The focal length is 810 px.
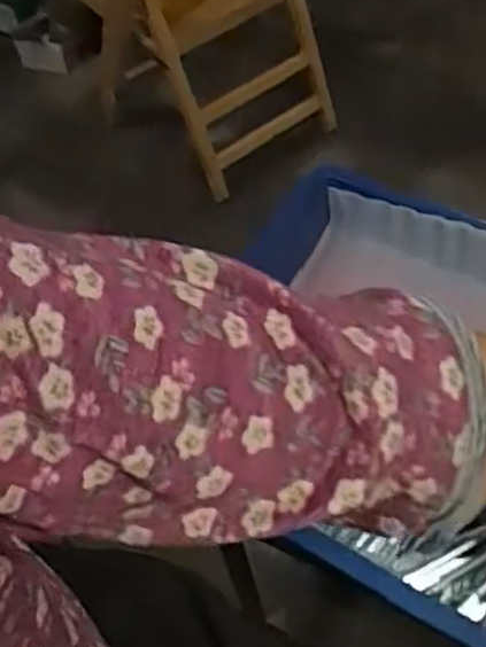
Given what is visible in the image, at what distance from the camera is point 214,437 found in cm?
23.2

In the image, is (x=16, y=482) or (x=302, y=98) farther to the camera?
(x=302, y=98)

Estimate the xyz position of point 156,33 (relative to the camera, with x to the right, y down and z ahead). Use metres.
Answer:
(-0.157, -0.524, 1.445)

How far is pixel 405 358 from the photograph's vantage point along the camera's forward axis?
25.0cm

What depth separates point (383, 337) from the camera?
251 millimetres

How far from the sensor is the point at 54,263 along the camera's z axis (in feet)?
0.718

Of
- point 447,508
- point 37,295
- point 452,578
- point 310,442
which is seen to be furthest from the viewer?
point 452,578

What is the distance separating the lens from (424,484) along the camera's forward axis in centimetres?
26.0

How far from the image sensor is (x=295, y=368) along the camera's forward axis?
241mm

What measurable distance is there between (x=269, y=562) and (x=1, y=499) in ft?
0.974

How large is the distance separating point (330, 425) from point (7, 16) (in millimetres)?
2182

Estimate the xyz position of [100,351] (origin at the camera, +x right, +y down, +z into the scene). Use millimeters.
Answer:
(-37, 7, 217)

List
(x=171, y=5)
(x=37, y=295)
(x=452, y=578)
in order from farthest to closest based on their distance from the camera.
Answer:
1. (x=171, y=5)
2. (x=452, y=578)
3. (x=37, y=295)

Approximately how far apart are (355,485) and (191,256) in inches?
3.35

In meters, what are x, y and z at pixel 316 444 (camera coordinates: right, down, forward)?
(0.022, 0.036, 0.244)

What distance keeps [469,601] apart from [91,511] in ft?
1.052

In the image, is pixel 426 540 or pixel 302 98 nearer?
pixel 426 540

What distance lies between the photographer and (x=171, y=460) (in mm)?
231

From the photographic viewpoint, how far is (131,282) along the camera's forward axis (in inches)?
9.11

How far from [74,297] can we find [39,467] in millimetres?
47

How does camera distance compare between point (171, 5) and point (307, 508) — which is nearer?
point (307, 508)

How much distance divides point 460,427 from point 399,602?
25.6 cm

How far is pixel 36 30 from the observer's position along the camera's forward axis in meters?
2.092
